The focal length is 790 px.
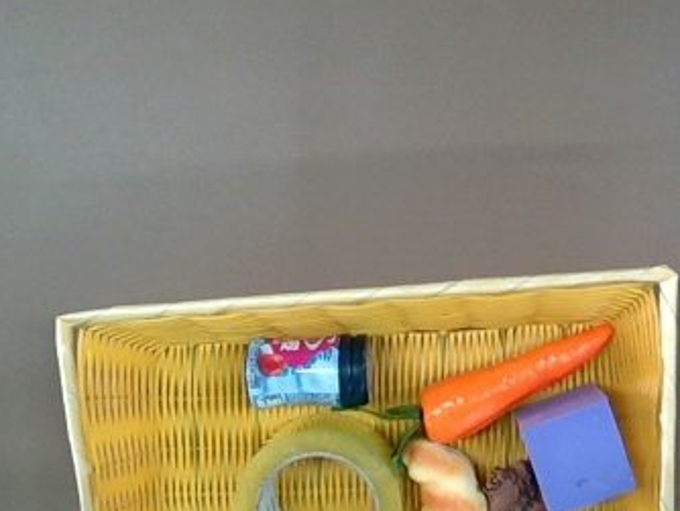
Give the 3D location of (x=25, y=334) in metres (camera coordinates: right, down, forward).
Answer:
(-0.221, 0.058, 0.596)

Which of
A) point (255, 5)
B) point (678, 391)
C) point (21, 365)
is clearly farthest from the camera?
point (21, 365)

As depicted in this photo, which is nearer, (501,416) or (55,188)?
(501,416)

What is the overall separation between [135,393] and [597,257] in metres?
0.33

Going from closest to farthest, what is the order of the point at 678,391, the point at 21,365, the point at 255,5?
the point at 678,391 < the point at 255,5 < the point at 21,365

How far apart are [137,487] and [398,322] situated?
0.22 metres

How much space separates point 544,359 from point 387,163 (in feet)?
0.56

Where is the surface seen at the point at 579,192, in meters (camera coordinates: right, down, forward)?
(0.164, -0.044, 0.529)

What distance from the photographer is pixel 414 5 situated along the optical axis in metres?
0.54

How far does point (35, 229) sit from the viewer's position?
591 mm

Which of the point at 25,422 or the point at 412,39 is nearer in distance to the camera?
the point at 412,39

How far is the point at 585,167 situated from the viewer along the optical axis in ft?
1.73

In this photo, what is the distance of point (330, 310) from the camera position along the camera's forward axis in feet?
1.65

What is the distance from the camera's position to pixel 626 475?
47.3 cm

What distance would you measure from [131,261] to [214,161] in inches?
3.64

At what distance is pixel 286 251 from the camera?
0.56 metres

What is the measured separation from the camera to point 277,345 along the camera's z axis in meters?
0.53

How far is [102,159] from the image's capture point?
580 millimetres

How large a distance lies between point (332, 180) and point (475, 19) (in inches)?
5.73

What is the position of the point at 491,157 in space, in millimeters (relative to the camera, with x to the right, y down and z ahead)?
(105, -67, 538)

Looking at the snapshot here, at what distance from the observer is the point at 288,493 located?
57.2cm

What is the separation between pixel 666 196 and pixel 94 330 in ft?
1.28

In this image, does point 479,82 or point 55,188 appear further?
point 55,188
